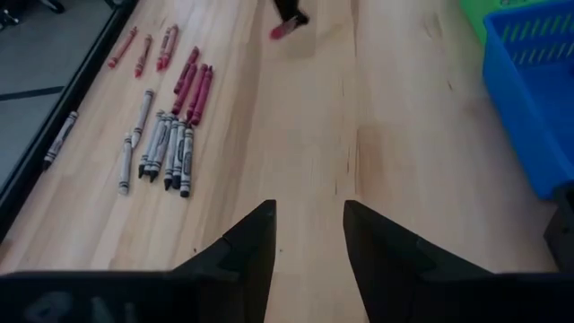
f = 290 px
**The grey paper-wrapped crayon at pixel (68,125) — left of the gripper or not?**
yes

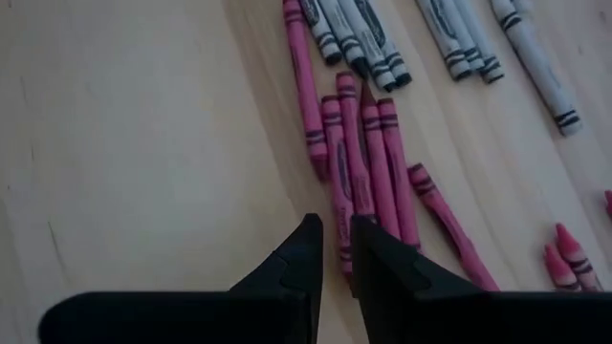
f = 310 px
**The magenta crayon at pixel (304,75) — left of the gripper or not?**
yes

